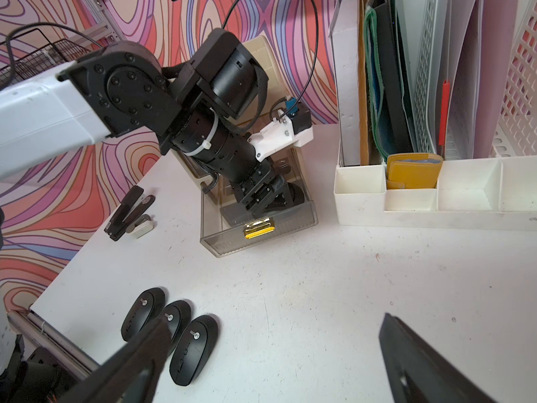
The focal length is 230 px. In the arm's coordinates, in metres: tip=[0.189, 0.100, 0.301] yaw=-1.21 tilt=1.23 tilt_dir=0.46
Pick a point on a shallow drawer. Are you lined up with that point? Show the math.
Shallow drawer: at (226, 244)
Going straight down, the gripper lands at: (336, 398)
Gap right in the picture: about -0.151 m
Gap up in the picture: about 0.189 m
Picture right, in the arm's axes = (cos(yaw), sin(yaw)) = (cos(-1.21), sin(-1.21)) = (0.353, -0.936)
Picture up, in the arm's axes = (-sin(yaw), cos(yaw)) = (0.936, 0.353)
Move = gap right * picture right + gap up * picture up = -0.151 * (0.353, -0.936) + 0.189 * (0.936, 0.353) = (0.124, 0.208) m
Goal = tip + move = (0.189, 0.100) + (0.124, 0.208) = (0.313, 0.308) m
Distance to move = sqrt(0.124^2 + 0.208^2) = 0.242 m
Lined up (within 0.02 m)? 0.242 >= 0.02, so no
